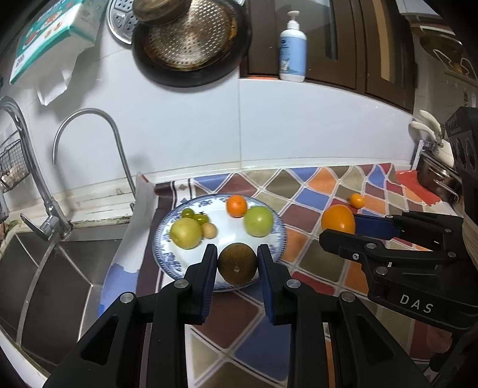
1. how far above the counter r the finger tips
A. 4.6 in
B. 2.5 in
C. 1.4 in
A.
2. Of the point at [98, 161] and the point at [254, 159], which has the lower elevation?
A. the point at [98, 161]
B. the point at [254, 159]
B.
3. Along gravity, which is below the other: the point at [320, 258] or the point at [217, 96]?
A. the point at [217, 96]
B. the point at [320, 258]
B.
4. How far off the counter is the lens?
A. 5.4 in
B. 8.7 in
B.
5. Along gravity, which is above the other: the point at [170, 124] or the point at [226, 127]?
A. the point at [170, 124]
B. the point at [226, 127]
A.
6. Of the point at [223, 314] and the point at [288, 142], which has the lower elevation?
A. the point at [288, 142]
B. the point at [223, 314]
B.
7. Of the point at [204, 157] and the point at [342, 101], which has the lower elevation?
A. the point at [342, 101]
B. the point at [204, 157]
B.
